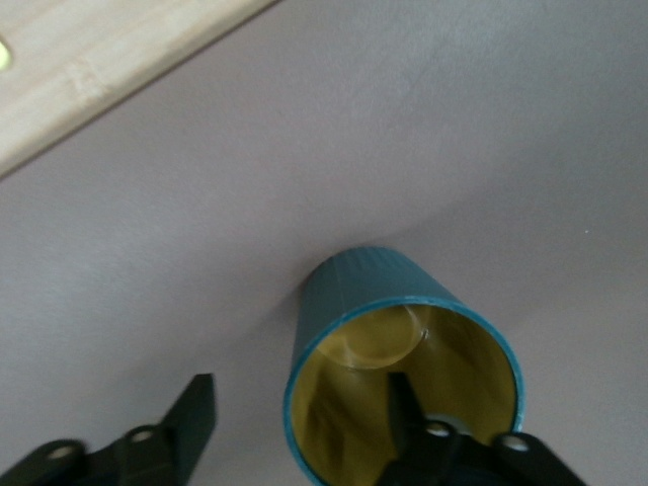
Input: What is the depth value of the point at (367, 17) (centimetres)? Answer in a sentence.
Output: It's roughly 19.3 cm from the lens.
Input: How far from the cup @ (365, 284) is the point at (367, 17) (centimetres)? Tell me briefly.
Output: Looks like 13.5 cm.
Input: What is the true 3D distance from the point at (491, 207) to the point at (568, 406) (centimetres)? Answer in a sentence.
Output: The distance is about 13.3 cm.
